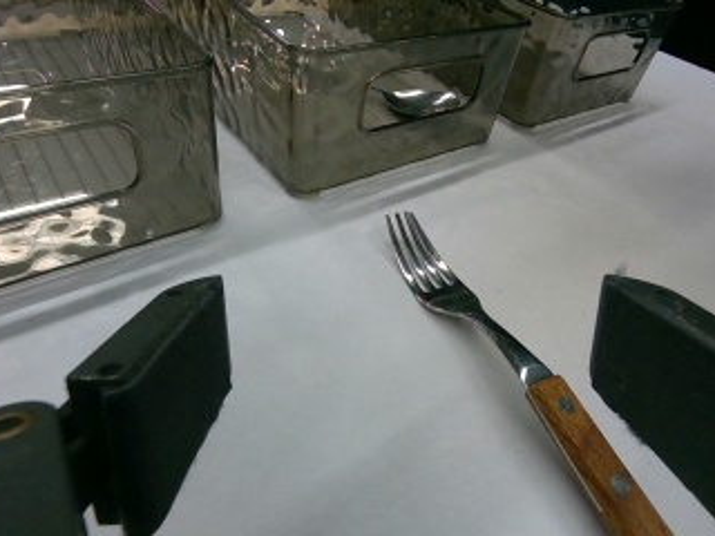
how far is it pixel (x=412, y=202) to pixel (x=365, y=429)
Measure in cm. around 13.7 cm
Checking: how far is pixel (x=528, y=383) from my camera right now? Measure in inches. around 6.5 in
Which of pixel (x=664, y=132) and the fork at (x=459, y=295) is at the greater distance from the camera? pixel (x=664, y=132)
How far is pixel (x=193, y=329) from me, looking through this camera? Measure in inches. around 3.2 in
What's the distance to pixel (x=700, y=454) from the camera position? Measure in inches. around 2.7 in
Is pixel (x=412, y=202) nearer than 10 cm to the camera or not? nope
